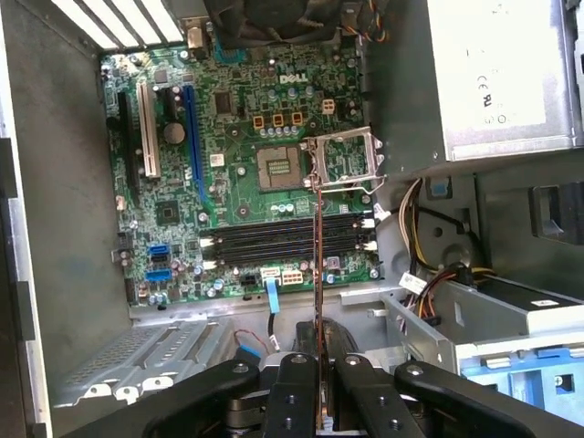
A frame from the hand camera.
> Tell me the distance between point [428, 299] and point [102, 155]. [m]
roughly 0.328 metres
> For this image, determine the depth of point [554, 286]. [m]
roughly 0.248 metres
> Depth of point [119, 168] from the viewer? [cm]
roughly 34.2 centimetres
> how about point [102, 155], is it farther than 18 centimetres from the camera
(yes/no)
yes
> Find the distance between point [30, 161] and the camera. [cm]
roughly 23.7 centimetres
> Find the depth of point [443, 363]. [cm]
roughly 22.3 centimetres
